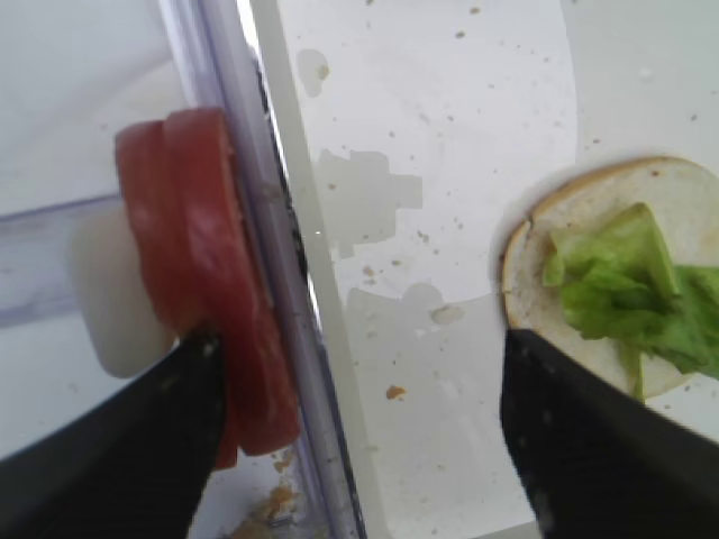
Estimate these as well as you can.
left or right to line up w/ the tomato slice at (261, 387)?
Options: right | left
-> left
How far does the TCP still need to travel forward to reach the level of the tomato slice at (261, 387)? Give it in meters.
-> 0.008m.
